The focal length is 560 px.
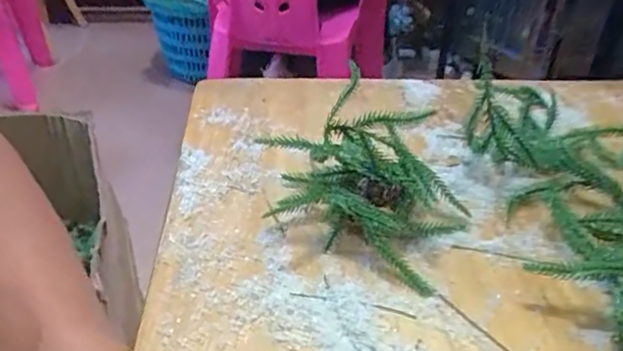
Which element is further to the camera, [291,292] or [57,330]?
[291,292]

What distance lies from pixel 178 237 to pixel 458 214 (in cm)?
19.1

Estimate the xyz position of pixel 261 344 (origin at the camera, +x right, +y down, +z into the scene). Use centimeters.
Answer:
(-2.7, 9.2, 30.6)

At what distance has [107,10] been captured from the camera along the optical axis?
8.611 ft

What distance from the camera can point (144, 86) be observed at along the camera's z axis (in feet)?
8.714

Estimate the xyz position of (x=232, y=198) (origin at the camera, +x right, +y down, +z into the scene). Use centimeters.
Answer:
(-5.7, 1.7, 40.8)

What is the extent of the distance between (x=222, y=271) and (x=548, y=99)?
12.54 inches

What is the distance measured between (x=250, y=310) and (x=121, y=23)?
2.586 meters

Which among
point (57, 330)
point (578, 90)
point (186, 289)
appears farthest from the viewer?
point (578, 90)

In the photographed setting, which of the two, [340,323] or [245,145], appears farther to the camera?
[245,145]

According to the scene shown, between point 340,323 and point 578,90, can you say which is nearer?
point 340,323

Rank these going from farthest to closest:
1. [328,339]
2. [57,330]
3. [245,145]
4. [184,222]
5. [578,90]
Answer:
[578,90], [245,145], [184,222], [328,339], [57,330]

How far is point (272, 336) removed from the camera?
12.21 inches

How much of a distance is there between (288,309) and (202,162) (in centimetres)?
16.6

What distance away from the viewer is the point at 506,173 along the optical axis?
1.455ft

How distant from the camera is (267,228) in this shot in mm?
379

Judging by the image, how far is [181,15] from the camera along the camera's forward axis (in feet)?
6.488

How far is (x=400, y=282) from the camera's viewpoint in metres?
0.343

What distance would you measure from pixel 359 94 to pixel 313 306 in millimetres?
290

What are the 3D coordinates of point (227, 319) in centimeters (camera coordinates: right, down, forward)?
(-4.7, 8.1, 31.7)

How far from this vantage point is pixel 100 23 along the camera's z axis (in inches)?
103.47

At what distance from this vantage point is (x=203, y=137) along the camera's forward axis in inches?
18.85
